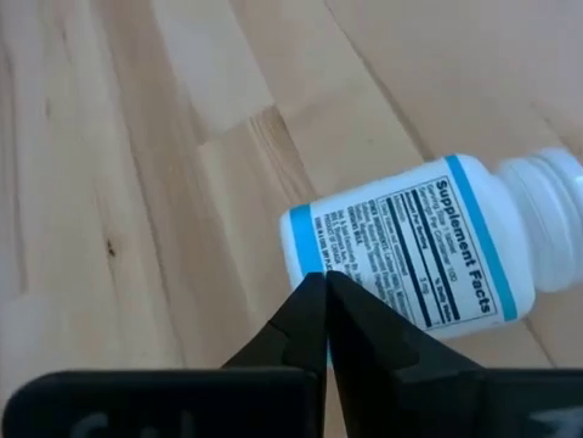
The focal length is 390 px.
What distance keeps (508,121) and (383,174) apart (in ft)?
0.16

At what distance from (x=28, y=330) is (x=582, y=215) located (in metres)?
0.22

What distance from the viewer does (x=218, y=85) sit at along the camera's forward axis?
0.19 metres

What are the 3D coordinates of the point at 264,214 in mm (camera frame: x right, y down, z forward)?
(-11, -2, 162)

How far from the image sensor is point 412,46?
164 mm

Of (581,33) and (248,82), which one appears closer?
(581,33)

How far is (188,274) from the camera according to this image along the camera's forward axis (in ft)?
0.54

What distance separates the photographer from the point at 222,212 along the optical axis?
0.17 m

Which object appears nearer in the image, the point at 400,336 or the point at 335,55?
the point at 400,336

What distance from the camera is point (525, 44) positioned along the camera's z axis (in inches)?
5.84

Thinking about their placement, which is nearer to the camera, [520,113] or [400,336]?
[400,336]

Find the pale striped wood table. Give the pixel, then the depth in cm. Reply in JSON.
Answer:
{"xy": [140, 183], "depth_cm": 18.8}

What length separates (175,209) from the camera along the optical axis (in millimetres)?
177

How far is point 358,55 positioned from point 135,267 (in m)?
0.14

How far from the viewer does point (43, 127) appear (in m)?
0.23

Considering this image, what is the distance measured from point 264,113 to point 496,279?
121 mm

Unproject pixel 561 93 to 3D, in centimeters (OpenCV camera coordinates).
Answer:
(9.5, -4.4, 13.9)

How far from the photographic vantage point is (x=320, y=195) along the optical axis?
15.6 centimetres

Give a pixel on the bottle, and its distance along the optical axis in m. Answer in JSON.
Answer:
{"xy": [445, 248], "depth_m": 0.099}
